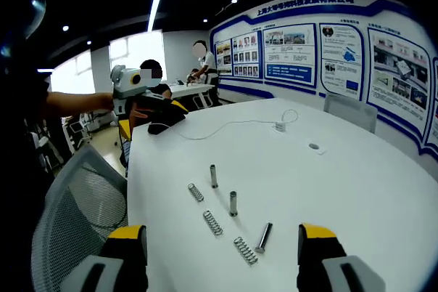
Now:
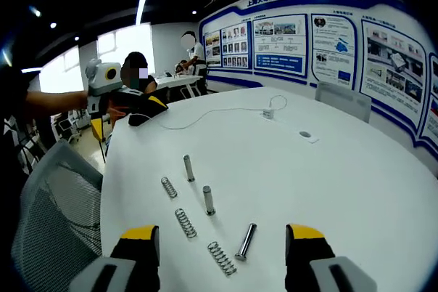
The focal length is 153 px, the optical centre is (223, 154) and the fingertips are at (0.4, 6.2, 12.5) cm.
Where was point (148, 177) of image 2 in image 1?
[174, 183]
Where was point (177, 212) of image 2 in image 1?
[205, 214]
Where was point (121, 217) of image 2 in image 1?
[149, 219]
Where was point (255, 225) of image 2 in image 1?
[271, 224]
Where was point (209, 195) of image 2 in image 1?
[234, 199]
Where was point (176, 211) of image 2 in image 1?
[204, 213]
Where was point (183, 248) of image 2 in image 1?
[211, 243]
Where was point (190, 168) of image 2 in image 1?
[215, 176]
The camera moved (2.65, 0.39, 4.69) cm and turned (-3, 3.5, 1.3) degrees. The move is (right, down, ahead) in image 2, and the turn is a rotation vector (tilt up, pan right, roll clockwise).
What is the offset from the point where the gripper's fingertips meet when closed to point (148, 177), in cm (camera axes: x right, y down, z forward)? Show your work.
Same point in image 1: (174, 183)
Lens distortion: too large to triangulate
Depth by eye ≈ 31.4 cm
Right of the camera ≈ -16.9 cm
Down from the camera ≈ 5.2 cm
From the fingertips = (right, down, depth) − fingertips = (-16.9, 5.2, 31.4) − (0.4, 6.2, 12.5) = (-17.3, -1.0, 18.9) cm
Between the fingers? no
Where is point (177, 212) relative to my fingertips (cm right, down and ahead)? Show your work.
Same point in image 1: (205, 214)
Lens distortion: too large to triangulate
Depth by eye ≈ 23.7 cm
Right of the camera ≈ -7.7 cm
Down from the camera ≈ 9.7 cm
From the fingertips = (right, down, depth) − fingertips = (-7.7, 9.7, 23.7) − (0.4, 6.2, 12.5) = (-8.1, 3.5, 11.2) cm
Between the fingers? no
